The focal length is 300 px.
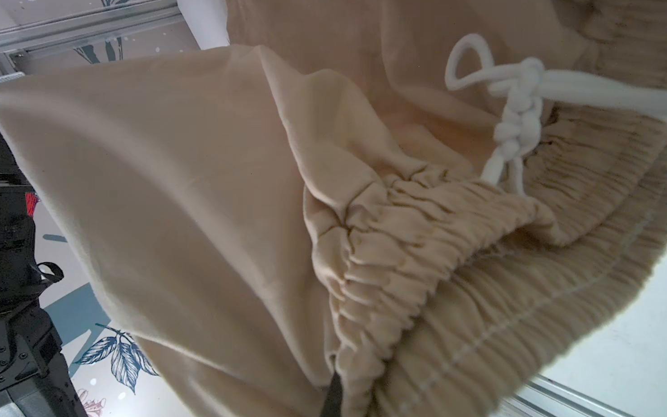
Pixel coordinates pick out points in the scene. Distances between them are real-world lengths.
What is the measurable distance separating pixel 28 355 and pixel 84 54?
639mm

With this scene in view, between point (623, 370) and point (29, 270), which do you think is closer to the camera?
point (623, 370)

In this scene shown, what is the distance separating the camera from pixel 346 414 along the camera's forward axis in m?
0.07

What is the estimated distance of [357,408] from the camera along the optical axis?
71 mm

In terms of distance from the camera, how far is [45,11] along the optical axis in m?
0.66

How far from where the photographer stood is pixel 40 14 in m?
0.66

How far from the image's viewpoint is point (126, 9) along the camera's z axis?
2.390ft

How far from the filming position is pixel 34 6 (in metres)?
0.64

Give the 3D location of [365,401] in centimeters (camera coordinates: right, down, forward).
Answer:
(0.8, 4.2, 7.1)

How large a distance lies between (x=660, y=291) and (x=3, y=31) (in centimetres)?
103.5

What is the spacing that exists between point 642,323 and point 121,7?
0.99 m

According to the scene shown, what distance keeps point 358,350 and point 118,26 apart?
931 millimetres

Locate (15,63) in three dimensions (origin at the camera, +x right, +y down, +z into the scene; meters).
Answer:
(-0.646, -0.281, 0.674)

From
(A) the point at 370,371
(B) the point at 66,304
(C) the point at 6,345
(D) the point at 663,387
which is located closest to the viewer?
(A) the point at 370,371

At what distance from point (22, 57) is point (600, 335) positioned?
3.358 feet

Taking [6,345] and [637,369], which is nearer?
[637,369]

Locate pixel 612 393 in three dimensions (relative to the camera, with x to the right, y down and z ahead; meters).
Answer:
(0.192, 0.119, 0.195)

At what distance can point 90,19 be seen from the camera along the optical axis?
70.7 cm

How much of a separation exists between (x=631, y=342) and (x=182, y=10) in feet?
3.00

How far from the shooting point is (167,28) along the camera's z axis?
78.1 cm

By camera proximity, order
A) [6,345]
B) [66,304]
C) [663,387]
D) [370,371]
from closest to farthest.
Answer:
[370,371], [663,387], [6,345], [66,304]

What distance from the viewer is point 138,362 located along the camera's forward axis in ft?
2.42

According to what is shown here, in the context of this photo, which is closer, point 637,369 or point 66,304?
point 637,369
